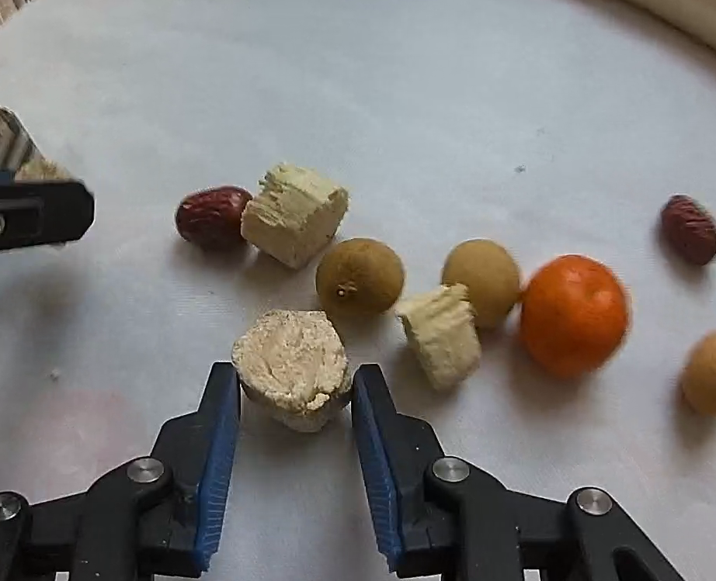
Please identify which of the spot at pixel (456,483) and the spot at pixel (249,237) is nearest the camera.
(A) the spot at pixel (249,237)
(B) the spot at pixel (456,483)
B
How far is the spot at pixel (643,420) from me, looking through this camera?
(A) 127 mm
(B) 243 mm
A
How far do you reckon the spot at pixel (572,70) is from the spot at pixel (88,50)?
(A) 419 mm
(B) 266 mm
B
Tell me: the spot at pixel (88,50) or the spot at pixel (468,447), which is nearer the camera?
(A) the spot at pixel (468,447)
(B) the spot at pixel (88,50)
A
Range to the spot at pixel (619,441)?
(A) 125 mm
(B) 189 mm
A
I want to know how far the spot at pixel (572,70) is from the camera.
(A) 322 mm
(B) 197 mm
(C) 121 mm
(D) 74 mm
B
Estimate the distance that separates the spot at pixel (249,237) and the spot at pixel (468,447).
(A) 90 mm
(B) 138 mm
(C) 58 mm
A
